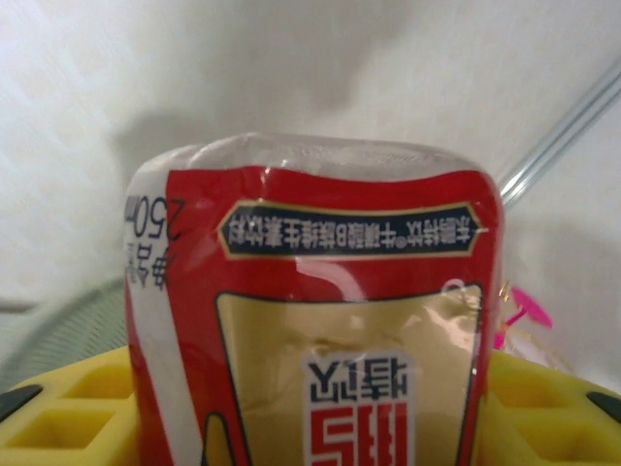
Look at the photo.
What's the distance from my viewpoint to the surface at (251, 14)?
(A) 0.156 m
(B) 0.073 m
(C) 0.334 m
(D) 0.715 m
C

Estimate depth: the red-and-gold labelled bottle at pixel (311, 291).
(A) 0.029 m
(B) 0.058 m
B

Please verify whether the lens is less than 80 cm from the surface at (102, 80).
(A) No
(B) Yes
B

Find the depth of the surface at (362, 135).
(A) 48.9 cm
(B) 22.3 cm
A

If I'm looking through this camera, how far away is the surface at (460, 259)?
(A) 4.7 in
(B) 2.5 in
B

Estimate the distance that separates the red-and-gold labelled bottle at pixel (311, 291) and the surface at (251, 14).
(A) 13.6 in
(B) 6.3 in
A

